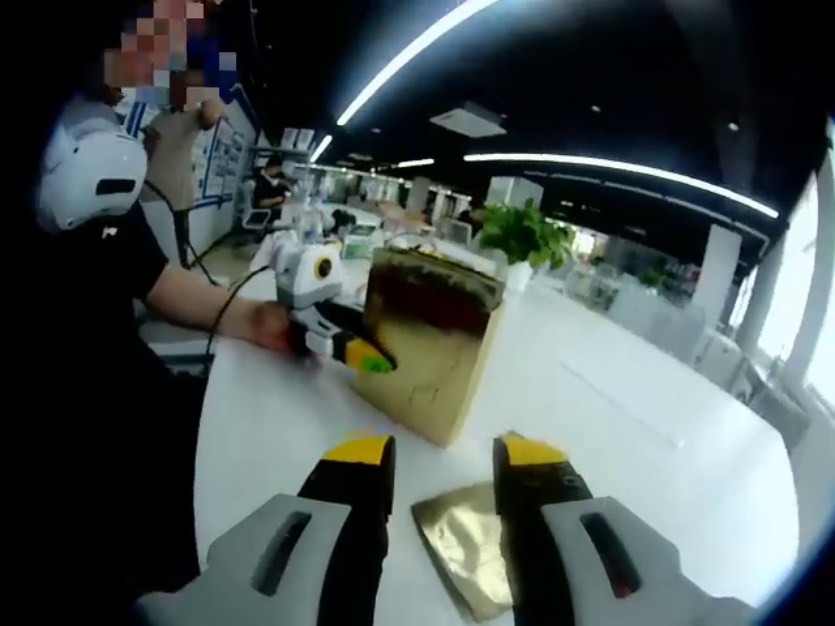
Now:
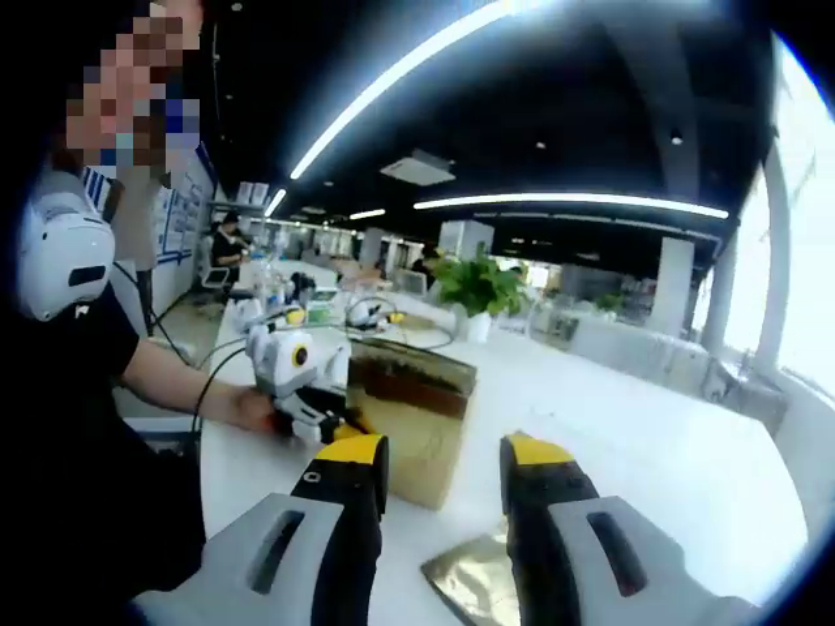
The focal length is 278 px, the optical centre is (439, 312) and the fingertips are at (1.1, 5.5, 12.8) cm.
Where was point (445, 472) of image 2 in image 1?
[458, 407]
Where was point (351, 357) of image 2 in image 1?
[372, 265]
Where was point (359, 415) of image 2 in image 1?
[375, 331]
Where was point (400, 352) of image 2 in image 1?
[424, 260]
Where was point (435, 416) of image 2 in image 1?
[452, 336]
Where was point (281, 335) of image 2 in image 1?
[306, 247]
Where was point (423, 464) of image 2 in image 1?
[433, 395]
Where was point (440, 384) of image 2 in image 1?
[462, 296]
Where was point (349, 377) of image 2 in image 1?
[368, 288]
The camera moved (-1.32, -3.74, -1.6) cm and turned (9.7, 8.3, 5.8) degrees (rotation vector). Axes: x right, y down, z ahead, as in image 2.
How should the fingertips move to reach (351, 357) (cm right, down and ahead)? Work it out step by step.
Same point in image 1: (372, 265)
Lens distortion: too large to triangulate
Estimated depth ≈ 25.9 cm
Right of the camera ≈ -8.6 cm
Down from the camera ≈ 4.5 cm
Offset = (right, down, depth) - fingertips = (-8.6, 4.5, 25.9) - (1.1, 5.5, 12.8) = (-9.7, -1.0, 13.1) cm
Is that point where the fingertips would close? no
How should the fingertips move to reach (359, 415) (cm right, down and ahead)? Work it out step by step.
Same point in image 1: (375, 331)
Lens distortion: too large to triangulate
Estimated depth ≈ 26.3 cm
Right of the camera ≈ -8.3 cm
Down from the camera ≈ 10.6 cm
Offset = (right, down, depth) - fingertips = (-8.3, 10.6, 26.3) - (1.1, 5.5, 12.8) = (-9.4, 5.1, 13.5) cm
Is that point where the fingertips would close? no
